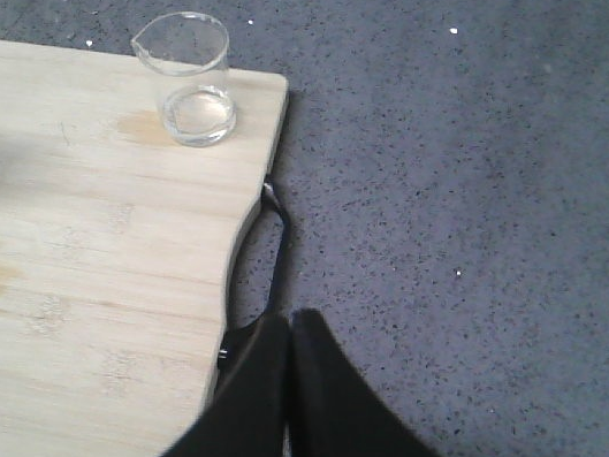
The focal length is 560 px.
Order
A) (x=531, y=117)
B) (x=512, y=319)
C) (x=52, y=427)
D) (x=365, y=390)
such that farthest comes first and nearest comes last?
(x=531, y=117) → (x=512, y=319) → (x=52, y=427) → (x=365, y=390)

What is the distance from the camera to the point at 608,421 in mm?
265

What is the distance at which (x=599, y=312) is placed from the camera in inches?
11.60

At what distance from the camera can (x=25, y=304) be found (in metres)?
0.272

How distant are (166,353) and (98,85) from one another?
0.620 feet

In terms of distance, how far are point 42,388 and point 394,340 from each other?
16.3 cm

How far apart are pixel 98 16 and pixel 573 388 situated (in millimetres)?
396

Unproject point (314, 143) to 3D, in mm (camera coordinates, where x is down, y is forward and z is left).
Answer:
(-54, 355, -7)

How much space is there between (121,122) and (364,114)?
0.505 feet

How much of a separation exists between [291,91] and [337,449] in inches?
13.09

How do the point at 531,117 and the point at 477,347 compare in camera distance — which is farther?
the point at 531,117

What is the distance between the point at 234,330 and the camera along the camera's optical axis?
0.895 ft

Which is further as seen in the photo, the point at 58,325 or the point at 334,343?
the point at 58,325

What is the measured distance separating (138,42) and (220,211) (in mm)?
99

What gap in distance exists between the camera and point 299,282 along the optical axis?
0.986ft

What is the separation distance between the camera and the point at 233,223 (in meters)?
0.299

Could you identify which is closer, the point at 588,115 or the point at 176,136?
the point at 176,136

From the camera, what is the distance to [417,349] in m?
0.282

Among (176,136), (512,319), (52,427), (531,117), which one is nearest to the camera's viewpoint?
(52,427)

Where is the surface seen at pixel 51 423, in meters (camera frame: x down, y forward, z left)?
(0.081, 0.242, 0.106)

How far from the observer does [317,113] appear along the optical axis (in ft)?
1.211

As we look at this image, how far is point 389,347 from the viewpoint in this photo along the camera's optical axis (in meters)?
0.282

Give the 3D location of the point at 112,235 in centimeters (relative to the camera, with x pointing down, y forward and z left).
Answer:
(0.4, 29.4, 10.0)
